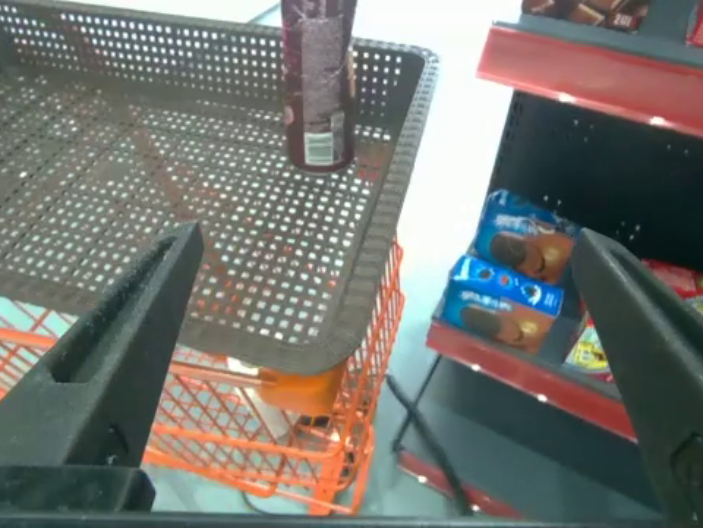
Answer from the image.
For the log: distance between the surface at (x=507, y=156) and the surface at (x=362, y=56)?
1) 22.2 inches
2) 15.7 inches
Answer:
2
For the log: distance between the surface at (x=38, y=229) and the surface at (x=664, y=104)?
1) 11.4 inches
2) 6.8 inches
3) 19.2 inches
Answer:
3
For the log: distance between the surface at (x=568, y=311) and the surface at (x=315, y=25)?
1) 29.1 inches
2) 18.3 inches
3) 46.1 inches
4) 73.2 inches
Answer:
2
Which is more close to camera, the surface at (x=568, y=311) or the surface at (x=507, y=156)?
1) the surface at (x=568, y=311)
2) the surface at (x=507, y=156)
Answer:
1
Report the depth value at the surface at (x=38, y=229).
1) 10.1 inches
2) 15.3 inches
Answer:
2
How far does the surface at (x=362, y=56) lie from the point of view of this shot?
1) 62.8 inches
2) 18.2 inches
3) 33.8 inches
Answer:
2
